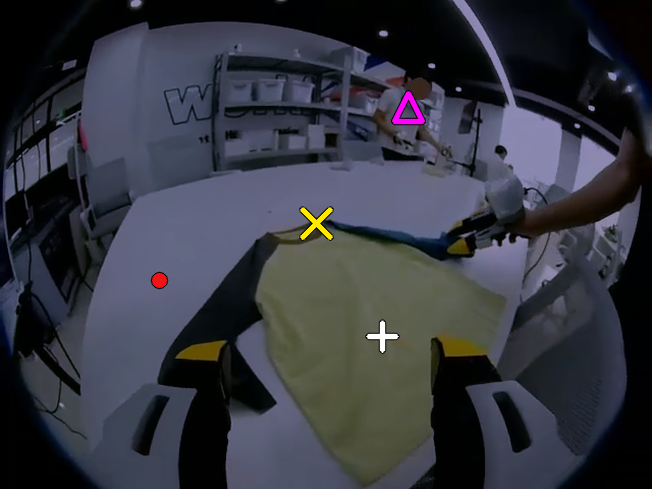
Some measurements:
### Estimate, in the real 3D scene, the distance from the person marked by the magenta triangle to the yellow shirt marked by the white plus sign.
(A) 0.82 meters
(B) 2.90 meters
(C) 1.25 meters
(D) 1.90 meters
D

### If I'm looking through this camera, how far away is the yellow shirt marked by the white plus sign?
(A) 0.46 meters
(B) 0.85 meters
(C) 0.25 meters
C

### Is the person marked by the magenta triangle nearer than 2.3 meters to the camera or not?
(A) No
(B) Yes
B

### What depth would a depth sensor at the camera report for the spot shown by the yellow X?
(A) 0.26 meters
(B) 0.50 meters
B

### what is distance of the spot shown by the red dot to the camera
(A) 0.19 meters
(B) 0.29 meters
B

